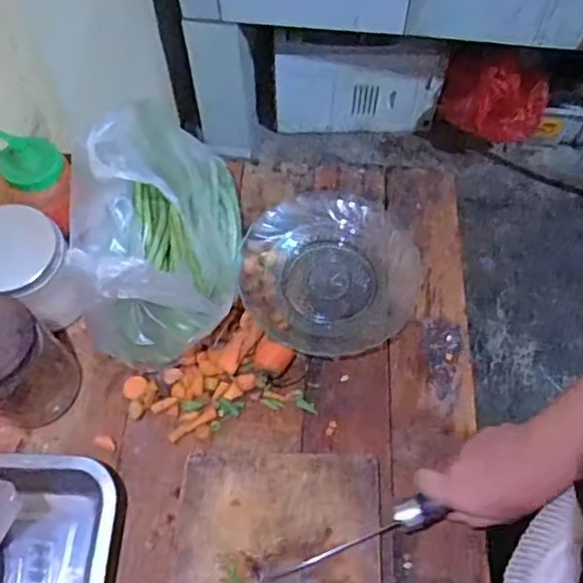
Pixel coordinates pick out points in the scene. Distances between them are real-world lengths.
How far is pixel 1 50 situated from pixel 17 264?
38.4cm

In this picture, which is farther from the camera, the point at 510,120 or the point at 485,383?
the point at 510,120

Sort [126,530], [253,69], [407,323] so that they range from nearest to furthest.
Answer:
[126,530]
[407,323]
[253,69]

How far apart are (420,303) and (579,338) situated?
976 mm

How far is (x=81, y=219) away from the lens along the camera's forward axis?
2.010 feet

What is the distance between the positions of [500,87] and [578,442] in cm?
134.9

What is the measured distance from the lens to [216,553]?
1.759 feet

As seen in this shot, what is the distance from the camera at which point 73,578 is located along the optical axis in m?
0.549

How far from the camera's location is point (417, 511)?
1.679 ft

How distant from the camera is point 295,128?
1.714 meters

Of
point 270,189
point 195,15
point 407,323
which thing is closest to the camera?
point 407,323

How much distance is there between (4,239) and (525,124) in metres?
1.414

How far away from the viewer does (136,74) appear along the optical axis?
5.387 ft

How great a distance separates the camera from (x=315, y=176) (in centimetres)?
73.9

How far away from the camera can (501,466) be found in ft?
1.529

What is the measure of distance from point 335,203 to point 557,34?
2.954 feet

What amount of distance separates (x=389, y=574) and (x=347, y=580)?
38 mm

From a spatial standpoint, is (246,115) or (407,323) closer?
(407,323)

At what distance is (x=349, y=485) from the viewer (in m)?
0.555

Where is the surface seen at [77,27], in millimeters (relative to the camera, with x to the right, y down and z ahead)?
(-530, -657, 1528)

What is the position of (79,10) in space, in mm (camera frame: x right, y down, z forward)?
(-511, -681, 1488)

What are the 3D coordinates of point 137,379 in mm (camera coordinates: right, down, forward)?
(-150, 87, 614)
